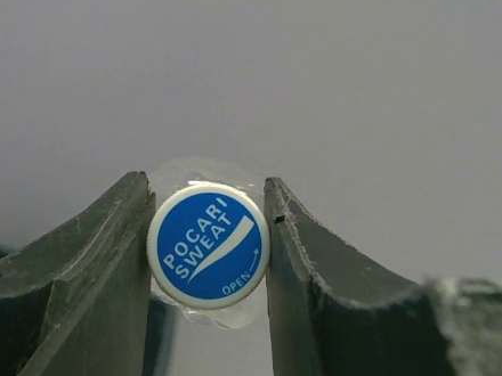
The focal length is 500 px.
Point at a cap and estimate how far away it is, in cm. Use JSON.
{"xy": [208, 239], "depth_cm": 10.9}
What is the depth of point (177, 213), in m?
0.109
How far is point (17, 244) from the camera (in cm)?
59.2
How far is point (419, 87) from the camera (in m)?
0.474
